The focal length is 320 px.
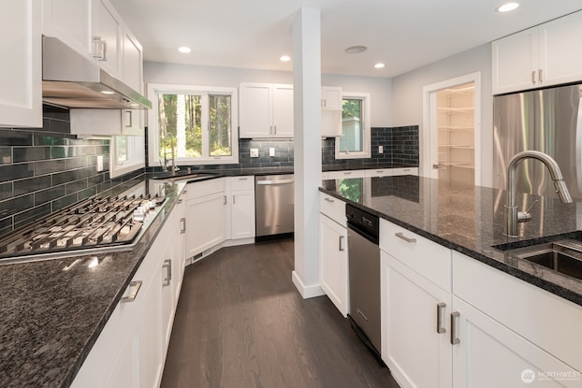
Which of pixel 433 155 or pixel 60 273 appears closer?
pixel 60 273

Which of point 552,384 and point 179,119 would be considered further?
point 179,119

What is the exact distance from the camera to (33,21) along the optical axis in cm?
102

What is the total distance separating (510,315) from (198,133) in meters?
3.95

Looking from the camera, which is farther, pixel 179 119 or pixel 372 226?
pixel 179 119

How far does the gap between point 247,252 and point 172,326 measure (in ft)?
5.27

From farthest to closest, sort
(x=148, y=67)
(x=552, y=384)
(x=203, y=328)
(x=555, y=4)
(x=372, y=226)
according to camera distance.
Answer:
1. (x=148, y=67)
2. (x=555, y=4)
3. (x=203, y=328)
4. (x=372, y=226)
5. (x=552, y=384)

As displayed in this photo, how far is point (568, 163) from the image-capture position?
288cm

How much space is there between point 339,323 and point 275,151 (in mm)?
2840

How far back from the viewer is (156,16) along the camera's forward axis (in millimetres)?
2636

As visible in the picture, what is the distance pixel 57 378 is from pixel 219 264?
291 cm

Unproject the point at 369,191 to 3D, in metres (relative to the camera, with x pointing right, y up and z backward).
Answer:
(0.54, 0.02, -2.22)

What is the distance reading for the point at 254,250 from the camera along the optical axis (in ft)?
12.6

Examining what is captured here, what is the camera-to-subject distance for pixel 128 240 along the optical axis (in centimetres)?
121

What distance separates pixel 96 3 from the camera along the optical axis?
1.65m

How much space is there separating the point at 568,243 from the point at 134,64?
274 centimetres

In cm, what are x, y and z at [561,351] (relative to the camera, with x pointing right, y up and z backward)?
(67, -39, -80)

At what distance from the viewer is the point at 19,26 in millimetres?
946

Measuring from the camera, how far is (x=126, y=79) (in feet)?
7.11

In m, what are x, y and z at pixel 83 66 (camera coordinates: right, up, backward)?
(-0.75, 0.46, -1.17)

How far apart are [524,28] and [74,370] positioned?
4092 millimetres

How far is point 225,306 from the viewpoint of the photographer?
247 centimetres

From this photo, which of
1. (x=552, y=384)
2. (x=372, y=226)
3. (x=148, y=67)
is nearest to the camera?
(x=552, y=384)
